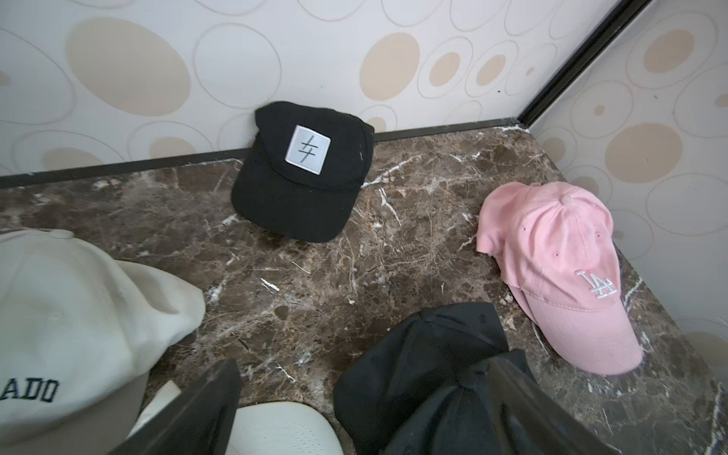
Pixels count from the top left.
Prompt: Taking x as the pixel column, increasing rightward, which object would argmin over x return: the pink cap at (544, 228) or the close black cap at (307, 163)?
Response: The close black cap

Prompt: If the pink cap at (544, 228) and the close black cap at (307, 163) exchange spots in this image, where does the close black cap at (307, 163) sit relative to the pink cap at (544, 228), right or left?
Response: Right

